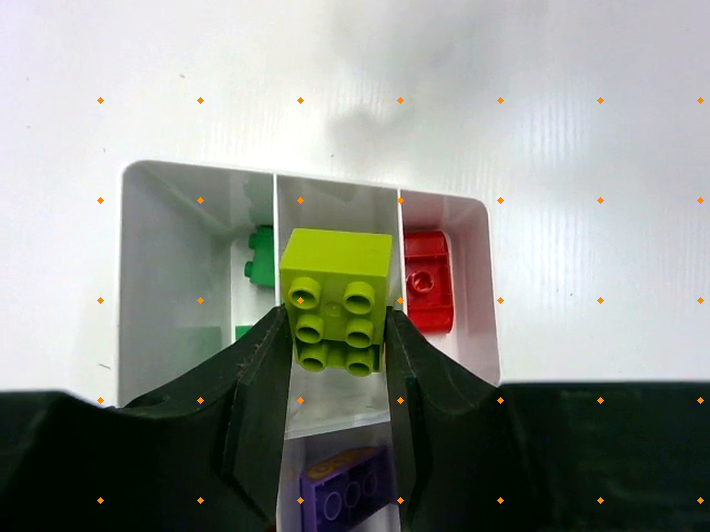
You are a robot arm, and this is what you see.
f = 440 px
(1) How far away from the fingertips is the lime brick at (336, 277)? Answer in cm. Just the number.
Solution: 3
